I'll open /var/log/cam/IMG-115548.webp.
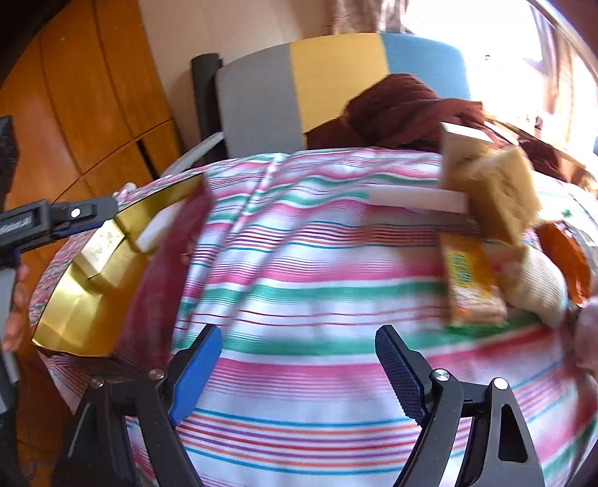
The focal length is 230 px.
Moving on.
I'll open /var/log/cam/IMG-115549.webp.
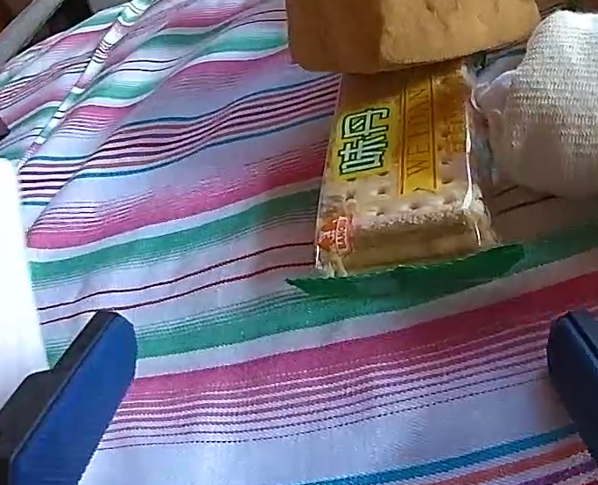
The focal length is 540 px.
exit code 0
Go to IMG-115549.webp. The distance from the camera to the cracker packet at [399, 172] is fifteen centimetres.
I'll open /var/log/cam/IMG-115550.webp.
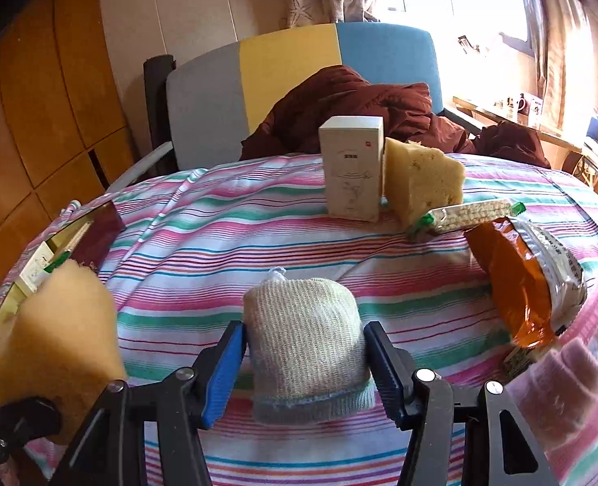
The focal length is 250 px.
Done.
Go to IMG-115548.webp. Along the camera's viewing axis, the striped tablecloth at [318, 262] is twenty centimetres out.
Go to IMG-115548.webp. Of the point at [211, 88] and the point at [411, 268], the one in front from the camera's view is the point at [411, 268].
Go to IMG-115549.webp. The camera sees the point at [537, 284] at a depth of thirteen centimetres.
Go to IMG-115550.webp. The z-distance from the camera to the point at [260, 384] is ten centimetres.
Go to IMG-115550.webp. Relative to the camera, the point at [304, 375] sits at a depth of nine centimetres.
